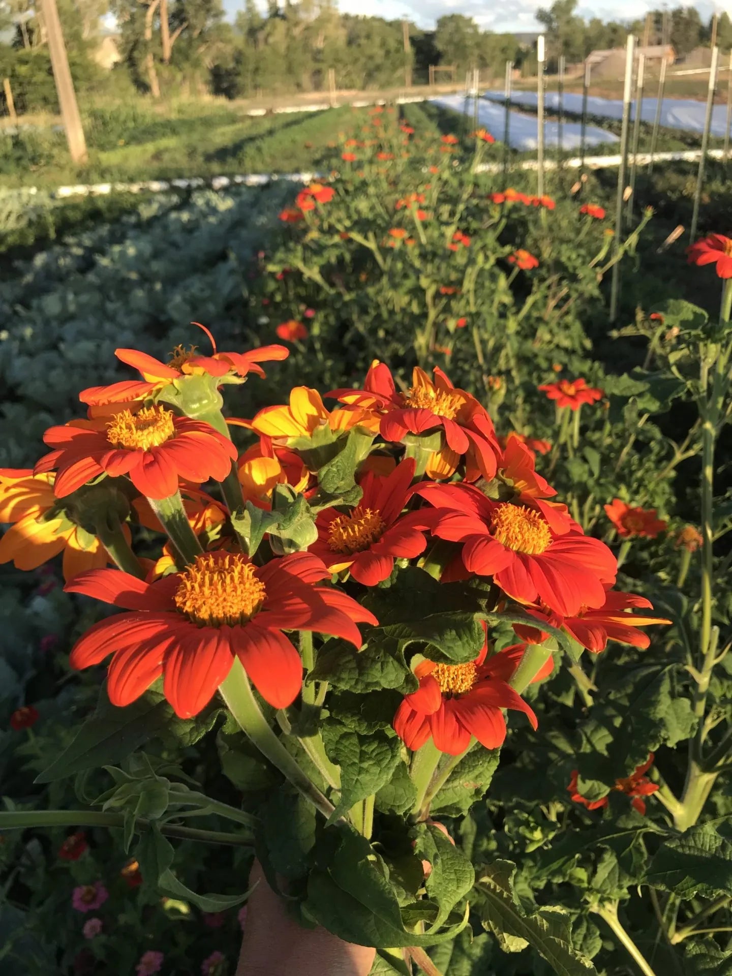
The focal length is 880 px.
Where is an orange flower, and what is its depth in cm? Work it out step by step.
Position in the image: (213, 628)
Endpoints: (72, 648), (365, 610)
Apparent span = √((365 − 72)² + (648 − 610)²) = 295 px
Real span ≈ 7.8 cm
Depth = focal length × real span / apparent span = 880 × 7.8 / 295 = 23.3 cm
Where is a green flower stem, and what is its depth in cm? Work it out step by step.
Position in the image: (268, 737)
Endpoints: (224, 678), (324, 815)
Apparent span = √((324 − 224)² + (815 − 678)²) = 170 px
Real span ≈ 4.8 cm
Depth = focal length × real span / apparent span = 880 × 4.8 / 170 = 24.8 cm
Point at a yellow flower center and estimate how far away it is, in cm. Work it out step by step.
Position in the image: (219, 590)
Endpoints: (176, 593), (264, 586)
Apparent span = √((264 − 176)² + (593 − 586)²) = 88 px
Real span ≈ 2.4 cm
Depth = focal length × real span / apparent span = 880 × 2.4 / 88 = 24.0 cm
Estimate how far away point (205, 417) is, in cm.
28.4
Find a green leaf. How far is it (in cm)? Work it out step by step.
Position in the image: (125, 733)
Endpoints: (35, 780), (217, 707)
Apparent span = √((217 − 35)² + (780 − 707)²) = 196 px
Real span ≈ 5.4 cm
Depth = focal length × real span / apparent span = 880 × 5.4 / 196 = 24.2 cm
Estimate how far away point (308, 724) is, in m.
0.259
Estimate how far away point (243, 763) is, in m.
0.288
